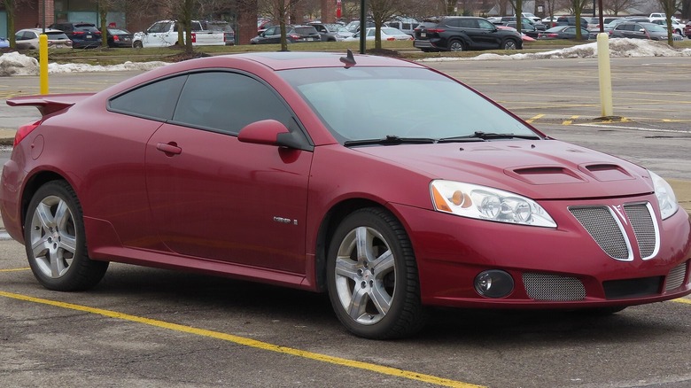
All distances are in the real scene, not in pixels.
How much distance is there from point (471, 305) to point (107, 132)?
8.85 feet

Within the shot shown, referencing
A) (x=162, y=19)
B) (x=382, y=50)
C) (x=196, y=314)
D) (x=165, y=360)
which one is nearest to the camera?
(x=165, y=360)

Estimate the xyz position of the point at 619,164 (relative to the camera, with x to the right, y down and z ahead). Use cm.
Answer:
(137, -15, 636)

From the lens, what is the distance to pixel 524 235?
18.5 feet

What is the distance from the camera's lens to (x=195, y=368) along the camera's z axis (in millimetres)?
5504

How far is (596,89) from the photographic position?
30203 mm

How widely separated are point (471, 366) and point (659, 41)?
5984 centimetres

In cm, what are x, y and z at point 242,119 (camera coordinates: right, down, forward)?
(-55, -40, 682)

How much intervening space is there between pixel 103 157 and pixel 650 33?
65.0 m

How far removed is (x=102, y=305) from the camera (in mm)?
7145

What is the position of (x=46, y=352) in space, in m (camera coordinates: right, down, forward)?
(-1.37, 0.73, 5.85)

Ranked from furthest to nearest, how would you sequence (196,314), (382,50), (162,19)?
1. (162,19)
2. (382,50)
3. (196,314)

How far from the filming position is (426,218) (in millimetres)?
5770

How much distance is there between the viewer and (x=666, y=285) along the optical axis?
236 inches

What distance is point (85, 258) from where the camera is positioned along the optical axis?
294 inches

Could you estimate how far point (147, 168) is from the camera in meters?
7.11

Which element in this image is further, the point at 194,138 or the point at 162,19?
the point at 162,19

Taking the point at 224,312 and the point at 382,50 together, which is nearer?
the point at 224,312

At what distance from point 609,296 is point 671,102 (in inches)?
831

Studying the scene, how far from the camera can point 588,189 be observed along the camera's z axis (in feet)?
19.3

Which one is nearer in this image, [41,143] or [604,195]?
[604,195]

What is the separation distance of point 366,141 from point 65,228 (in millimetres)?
2210

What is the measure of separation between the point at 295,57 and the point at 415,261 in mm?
1830
